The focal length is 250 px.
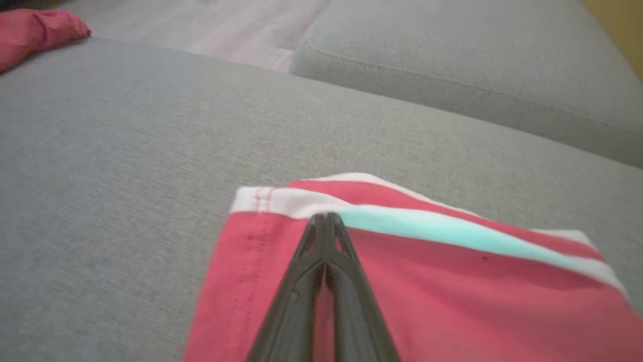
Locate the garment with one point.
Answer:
(452, 287)

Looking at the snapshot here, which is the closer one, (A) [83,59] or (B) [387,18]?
(A) [83,59]

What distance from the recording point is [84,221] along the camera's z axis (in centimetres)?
14.1

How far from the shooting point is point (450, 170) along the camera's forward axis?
18.4 cm

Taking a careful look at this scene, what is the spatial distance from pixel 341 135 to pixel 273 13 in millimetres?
1498

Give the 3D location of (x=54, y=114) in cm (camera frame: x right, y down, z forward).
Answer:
(-23.4, -7.6, 20.4)

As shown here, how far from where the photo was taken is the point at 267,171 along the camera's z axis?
6.53 inches

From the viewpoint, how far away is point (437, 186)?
0.17 metres

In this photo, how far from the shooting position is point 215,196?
152 mm

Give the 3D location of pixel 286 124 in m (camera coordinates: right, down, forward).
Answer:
(-0.028, -0.061, 0.198)

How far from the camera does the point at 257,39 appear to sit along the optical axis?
113.8cm

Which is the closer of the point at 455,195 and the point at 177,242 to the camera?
the point at 177,242

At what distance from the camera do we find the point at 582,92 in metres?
0.31

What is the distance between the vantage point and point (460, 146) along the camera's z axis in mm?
203

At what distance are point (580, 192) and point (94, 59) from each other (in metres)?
0.49

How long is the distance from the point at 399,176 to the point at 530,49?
0.37 meters

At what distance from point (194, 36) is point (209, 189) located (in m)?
1.37

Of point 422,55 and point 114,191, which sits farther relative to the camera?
point 422,55
